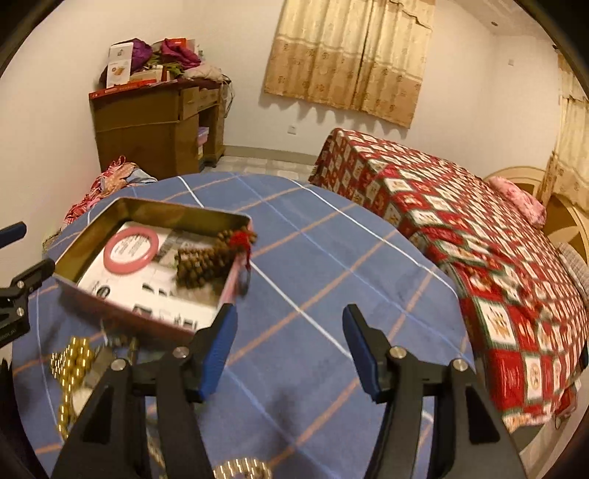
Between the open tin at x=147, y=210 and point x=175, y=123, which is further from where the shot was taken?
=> point x=175, y=123
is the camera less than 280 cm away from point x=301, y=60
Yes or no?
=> yes
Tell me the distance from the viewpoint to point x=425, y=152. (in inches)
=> 82.9 in
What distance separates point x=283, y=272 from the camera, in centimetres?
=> 26.1 cm
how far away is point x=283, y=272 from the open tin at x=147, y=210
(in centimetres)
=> 19.9 cm
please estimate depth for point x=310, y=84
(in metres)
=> 1.648 m
